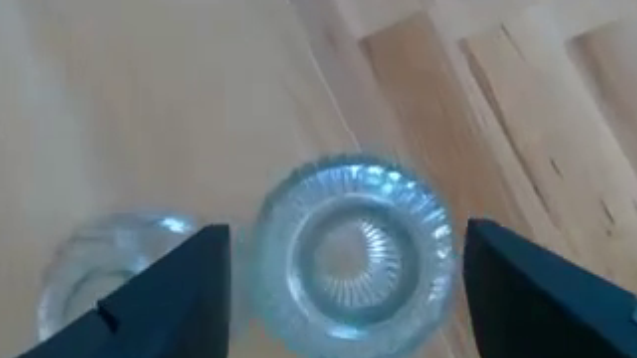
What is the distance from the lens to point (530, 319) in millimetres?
84

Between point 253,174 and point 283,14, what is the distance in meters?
0.07

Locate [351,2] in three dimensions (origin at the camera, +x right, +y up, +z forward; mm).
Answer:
(16, 88, 321)

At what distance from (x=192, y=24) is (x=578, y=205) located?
0.20 metres

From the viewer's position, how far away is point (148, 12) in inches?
10.86

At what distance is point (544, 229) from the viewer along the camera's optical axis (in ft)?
1.02

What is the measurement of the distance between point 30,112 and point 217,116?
3.20 inches

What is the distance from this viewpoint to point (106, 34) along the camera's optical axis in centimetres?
27.5

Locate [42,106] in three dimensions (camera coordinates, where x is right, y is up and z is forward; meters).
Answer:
(-0.119, 0.031, 0.272)

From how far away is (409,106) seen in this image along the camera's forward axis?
316mm

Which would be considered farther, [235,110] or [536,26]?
[536,26]

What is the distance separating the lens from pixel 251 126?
271mm

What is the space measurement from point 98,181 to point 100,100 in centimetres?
3.5

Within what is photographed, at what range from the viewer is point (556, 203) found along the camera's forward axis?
1.022 ft

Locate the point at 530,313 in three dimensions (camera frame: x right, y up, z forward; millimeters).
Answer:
(26, -17, 84)

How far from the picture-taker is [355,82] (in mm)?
318

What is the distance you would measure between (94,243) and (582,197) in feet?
0.73

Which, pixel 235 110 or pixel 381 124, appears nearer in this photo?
pixel 235 110

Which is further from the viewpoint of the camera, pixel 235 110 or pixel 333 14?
pixel 333 14

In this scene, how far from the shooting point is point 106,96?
0.27m

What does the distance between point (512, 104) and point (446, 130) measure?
0.112 feet
